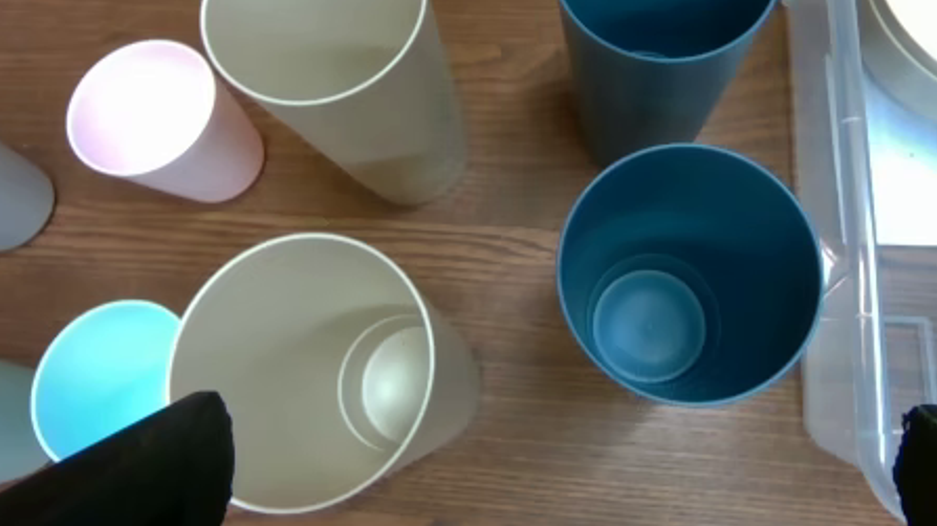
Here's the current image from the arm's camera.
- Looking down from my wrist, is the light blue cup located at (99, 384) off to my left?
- yes
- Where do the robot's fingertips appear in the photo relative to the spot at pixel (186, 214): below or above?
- below
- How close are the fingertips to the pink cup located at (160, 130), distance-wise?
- 35.6 cm
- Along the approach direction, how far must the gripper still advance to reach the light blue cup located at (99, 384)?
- 18.8 cm
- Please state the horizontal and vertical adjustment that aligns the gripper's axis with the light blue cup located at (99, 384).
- left by 23.6 cm / down by 16.4 cm
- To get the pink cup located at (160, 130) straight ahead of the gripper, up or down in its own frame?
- down
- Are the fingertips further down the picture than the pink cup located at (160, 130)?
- yes
